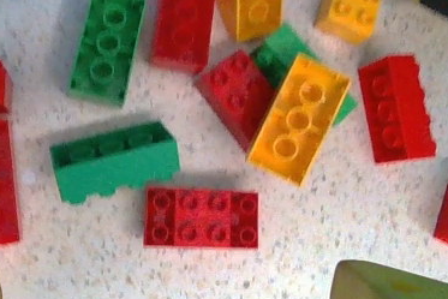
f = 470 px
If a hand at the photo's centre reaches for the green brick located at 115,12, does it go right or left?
left
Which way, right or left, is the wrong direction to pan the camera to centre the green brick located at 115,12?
right
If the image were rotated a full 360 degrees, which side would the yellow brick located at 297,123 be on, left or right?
right
